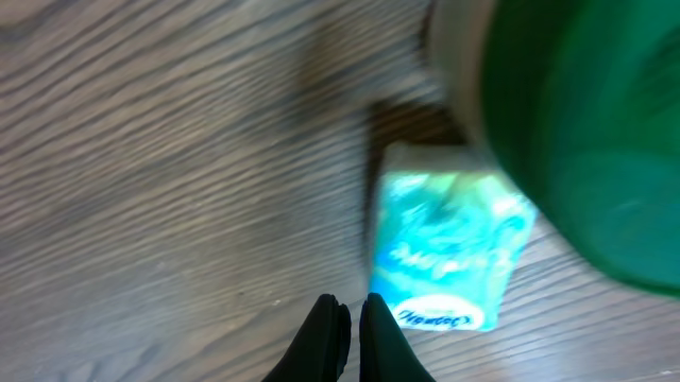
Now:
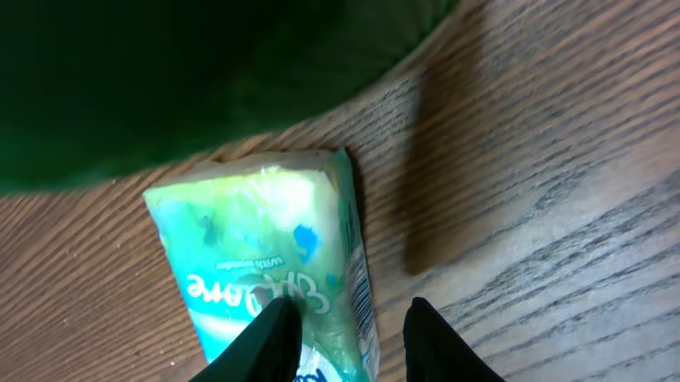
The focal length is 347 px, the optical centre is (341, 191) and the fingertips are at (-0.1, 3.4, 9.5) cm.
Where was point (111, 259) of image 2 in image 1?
[242, 213]
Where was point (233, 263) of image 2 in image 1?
[444, 238]
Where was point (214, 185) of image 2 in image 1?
[451, 177]
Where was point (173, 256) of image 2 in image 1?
[391, 225]
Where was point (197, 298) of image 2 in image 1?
[394, 260]
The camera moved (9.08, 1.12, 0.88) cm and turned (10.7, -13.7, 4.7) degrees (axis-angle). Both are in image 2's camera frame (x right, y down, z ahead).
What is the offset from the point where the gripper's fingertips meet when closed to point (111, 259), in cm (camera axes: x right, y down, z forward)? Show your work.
In image 1: (242, 213)
Lens distortion: small
Without the rotation = (242, 213) rotated by (-10.7, 13.7, -4.7) degrees = (331, 282)
Parallax in x = 331 - 111 = 220 px
Pixels from centre = 331 - 341 = -10 px
Depth = (focal length * move right - pixels from centre * move ahead) / parallax = (347 * 9.08 - (-10) * 0.88) / 220 = (3150.76 - (-8.8)) / 220 = 3159.56 / 220 = 14.4 cm
Right of the camera ≈ -9.7 cm
Down from the camera ≈ 2.9 cm
From the fingertips = (right, down, depth) - fingertips = (-9.7, 2.9, 14.4) - (-0.1, 3.4, 9.5) = (-9.6, -0.5, 4.9) cm
Between the fingers? no
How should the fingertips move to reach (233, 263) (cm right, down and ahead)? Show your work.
In image 1: (444, 238)
Lens distortion: small
Without the rotation = (444, 238) rotated by (-10.7, 13.7, -4.7) degrees = (558, 302)
Parallax in x = 558 - 233 = 325 px
Pixels from centre = 558 - 341 = 217 px
Depth = (focal length * move right - pixels from centre * move ahead) / parallax = (347 * 9.08 - 217 * 0.88) / 325 = (3150.76 - 190.96) / 325 = 2959.8 / 325 = 9.1 cm
Right of the camera = (x - centre x) * depth / focal length = (233 - 341) * 9.1 / 347 = -2.8 cm
Down from the camera = (y - centre y) * depth / focal length = (263 - 191) * 9.1 / 347 = 1.9 cm
From the fingertips = (right, down, depth) - fingertips = (-2.8, 1.9, 9.1) - (-0.1, 3.4, 9.5) = (-2.7, -1.5, -0.4) cm
Between the fingers? maybe
